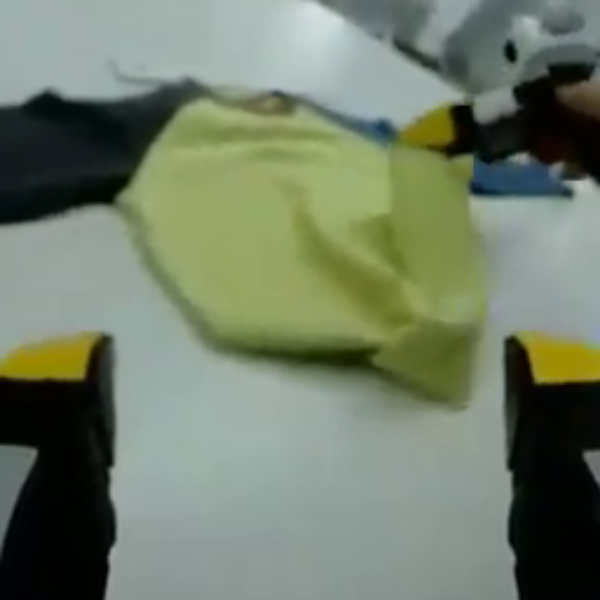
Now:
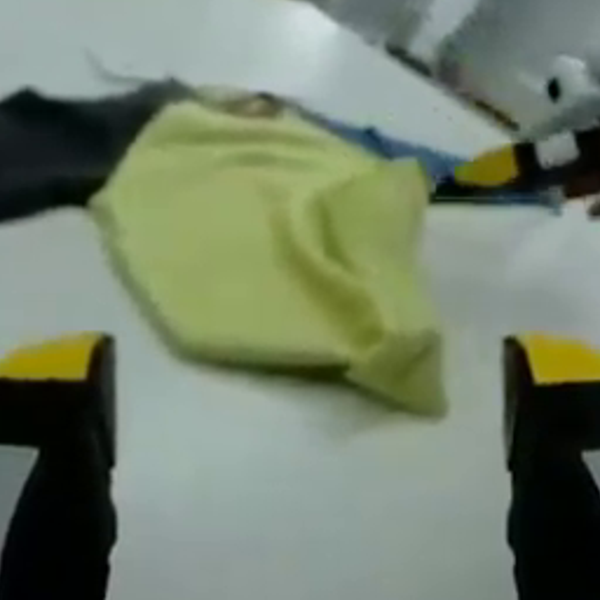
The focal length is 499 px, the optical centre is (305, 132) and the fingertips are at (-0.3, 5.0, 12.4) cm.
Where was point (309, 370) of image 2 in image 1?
[340, 355]
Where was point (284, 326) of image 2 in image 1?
[311, 315]
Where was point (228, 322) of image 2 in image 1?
[256, 312]
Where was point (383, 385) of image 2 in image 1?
[409, 369]
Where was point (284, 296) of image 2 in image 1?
[310, 285]
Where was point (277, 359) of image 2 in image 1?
[307, 347]
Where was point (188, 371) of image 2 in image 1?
[224, 360]
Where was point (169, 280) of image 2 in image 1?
[198, 273]
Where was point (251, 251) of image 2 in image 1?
[275, 244]
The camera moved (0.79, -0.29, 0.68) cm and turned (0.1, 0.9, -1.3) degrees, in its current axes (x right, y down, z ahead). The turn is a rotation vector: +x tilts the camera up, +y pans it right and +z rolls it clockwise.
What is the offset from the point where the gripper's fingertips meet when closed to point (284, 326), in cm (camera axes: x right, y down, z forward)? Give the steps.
Same point in image 1: (311, 315)
Lens distortion: too large to triangulate
Estimated depth: about 24.2 cm
Right of the camera: about -1.1 cm
Down from the camera: about 10.0 cm
From the fingertips = (right, down, depth) - fingertips = (-1.1, 10.0, 24.2) - (-0.3, 5.0, 12.4) = (-0.8, 5.0, 11.8) cm
Between the fingers? no
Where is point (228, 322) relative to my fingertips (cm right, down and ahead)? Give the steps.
Same point in image 1: (256, 312)
Lens distortion: too large to triangulate
Estimated depth: about 23.7 cm
Right of the camera: about -3.9 cm
Down from the camera: about 9.6 cm
From the fingertips = (right, down, depth) - fingertips = (-3.9, 9.6, 23.7) - (-0.3, 5.0, 12.4) = (-3.6, 4.6, 11.3) cm
Between the fingers? no
